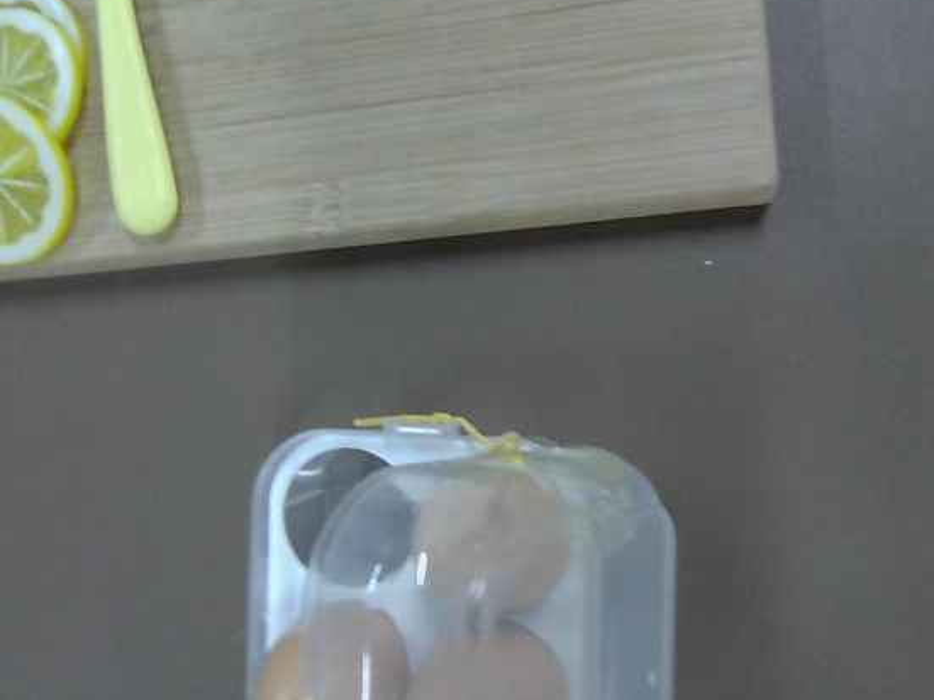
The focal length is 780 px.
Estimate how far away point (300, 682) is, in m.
0.207
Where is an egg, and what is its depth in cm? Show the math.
Location: (492, 688)
Edges: (412, 691), (567, 691)
Size in pixels = 567 - 412 = 155 px
Real size ~ 4.1 cm
Depth = focal length * real size / size in pixels = 780 * 4.1 / 155 = 20.6 cm
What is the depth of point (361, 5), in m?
0.259
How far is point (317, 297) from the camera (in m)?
0.275
